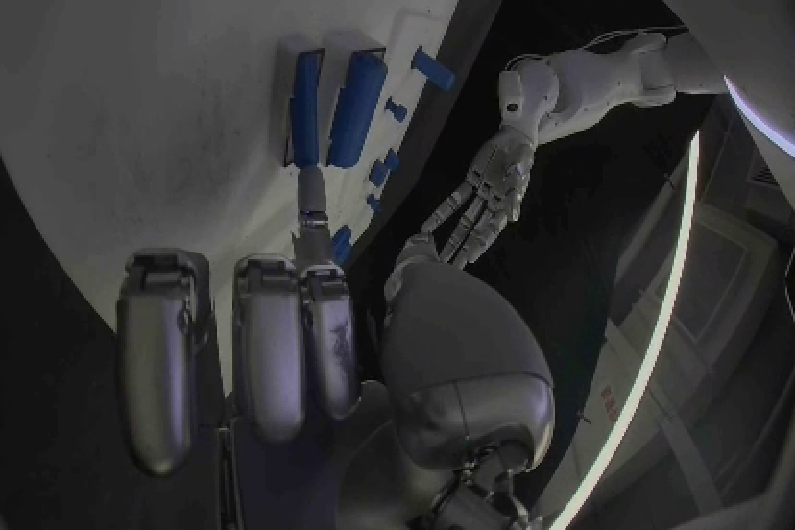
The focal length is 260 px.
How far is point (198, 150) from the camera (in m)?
0.100
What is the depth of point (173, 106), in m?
0.078
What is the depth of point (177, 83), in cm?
7.5
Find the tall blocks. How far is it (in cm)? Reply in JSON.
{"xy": [360, 102], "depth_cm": 14.9}
